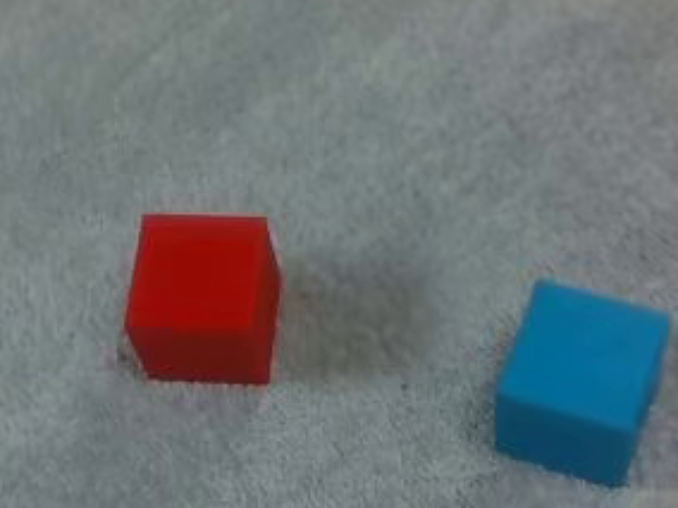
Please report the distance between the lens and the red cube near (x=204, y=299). 0.420 meters
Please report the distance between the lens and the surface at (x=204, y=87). 0.515 meters
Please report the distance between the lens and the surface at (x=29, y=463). 0.443 meters
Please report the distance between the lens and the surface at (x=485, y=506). 0.424 meters
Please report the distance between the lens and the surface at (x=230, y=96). 0.512 meters
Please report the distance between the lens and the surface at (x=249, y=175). 0.494 meters
